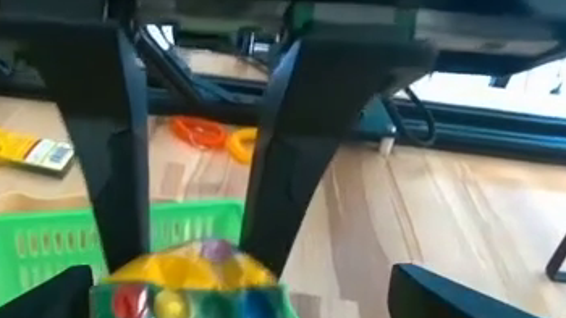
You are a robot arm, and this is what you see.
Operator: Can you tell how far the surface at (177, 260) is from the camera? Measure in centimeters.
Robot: 9.1 centimeters
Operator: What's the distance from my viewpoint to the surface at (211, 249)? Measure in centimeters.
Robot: 9.6 centimeters
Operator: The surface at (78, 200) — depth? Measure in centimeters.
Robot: 38.1 centimeters
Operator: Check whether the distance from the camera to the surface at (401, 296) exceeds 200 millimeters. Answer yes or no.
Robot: no
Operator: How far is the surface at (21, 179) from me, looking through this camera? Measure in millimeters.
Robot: 392 millimeters
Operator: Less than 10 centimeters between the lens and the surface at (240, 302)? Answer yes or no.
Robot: yes
